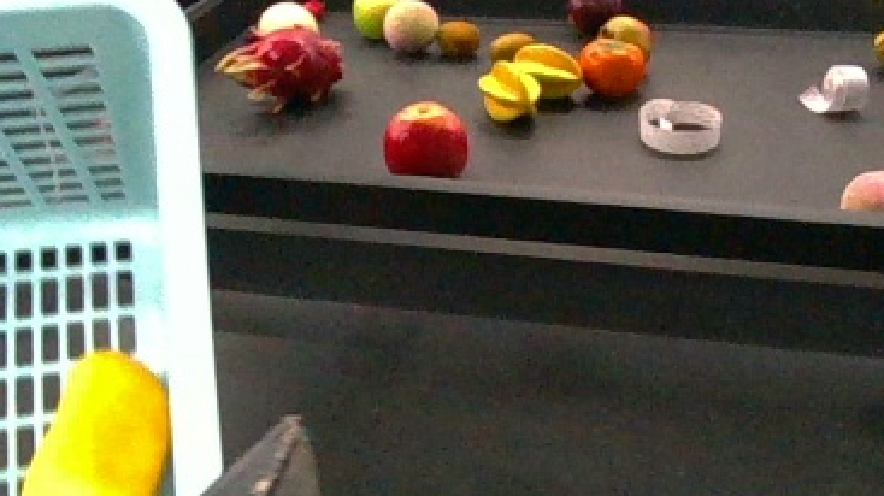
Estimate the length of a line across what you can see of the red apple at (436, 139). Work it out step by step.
Actual size ≈ 9.3 cm
Edge pixels: (384, 139), (468, 139)
Apparent size = 468 - 384 = 84 px
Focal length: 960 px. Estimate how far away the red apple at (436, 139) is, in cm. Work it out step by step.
Distance from the camera = focal length × actual size / apparent size = 960 × 9.3 / 84 = 106.3 cm
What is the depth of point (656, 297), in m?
0.815
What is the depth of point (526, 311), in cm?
84.7
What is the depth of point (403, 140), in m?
1.056
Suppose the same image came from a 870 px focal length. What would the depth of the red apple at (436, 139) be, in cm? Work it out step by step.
Distance from the camera = focal length × actual size / apparent size = 870 × 9.3 / 84 = 96.3 cm
